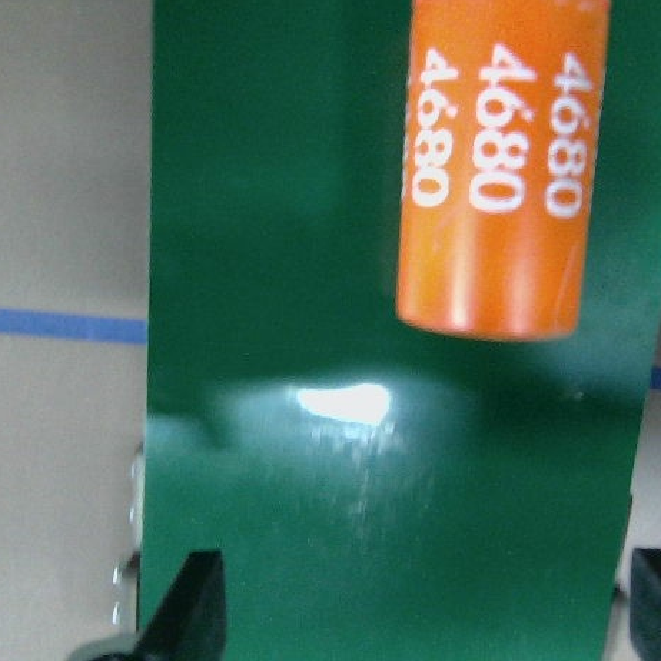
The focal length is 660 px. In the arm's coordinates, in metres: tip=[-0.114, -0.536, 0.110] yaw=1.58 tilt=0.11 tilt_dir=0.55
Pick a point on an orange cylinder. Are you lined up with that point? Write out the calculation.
Orange cylinder: at (507, 46)
Spot straight below the gripper: (411, 480)
Offset right in the image ~ 0.016 m
Offset up in the image ~ 0.118 m
Image right, in the arm's axes = (cos(yaw), sin(yaw)) = (cos(1.58), sin(1.58)) = (-0.009, 1.000)
Image up, in the arm's axes = (-sin(yaw), cos(yaw)) = (-1.000, -0.009)
Move = offset right * image right + offset up * image up = 0.016 * (-0.009, 1.000) + 0.118 * (-1.000, -0.009) = (-0.118, 0.015) m
Goal = tip + move = (-0.114, -0.536) + (-0.118, 0.015) = (-0.232, -0.521) m
Length of the move = sqrt((-0.118)**2 + 0.015**2) = 0.119 m
Lined up (within 0.02 m)? 0.119 >= 0.02, so no
